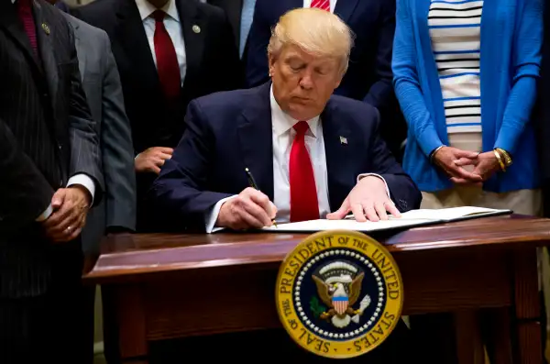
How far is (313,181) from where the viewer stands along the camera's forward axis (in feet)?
7.38

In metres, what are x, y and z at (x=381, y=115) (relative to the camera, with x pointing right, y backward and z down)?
(0.40, -2.96, -0.24)

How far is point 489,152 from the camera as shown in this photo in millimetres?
2633

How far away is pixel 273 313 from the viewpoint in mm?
1599

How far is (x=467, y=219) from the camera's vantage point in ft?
6.12

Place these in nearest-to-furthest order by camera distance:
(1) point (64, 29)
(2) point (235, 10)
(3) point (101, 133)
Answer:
(1) point (64, 29), (3) point (101, 133), (2) point (235, 10)

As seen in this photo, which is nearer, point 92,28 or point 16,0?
point 16,0

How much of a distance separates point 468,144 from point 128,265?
1.55 metres

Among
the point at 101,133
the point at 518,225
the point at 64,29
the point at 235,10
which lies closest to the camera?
the point at 518,225

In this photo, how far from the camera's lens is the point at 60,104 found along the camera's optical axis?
1.95 meters

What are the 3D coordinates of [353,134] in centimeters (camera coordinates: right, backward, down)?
(23, -237, -14)

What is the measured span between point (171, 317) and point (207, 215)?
1.57 feet

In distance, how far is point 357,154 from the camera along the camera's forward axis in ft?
7.73

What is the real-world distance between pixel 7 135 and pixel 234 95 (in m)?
0.85

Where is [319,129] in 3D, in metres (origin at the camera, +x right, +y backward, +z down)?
(0.13, -2.36, -0.15)

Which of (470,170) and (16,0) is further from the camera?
(470,170)

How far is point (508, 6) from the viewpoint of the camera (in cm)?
267

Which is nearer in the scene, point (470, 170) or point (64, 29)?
point (64, 29)

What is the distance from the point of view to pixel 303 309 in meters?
1.54

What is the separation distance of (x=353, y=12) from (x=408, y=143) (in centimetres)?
52

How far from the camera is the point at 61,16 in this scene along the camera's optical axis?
215 centimetres

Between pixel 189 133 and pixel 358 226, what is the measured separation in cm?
78

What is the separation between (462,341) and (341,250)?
0.73 meters
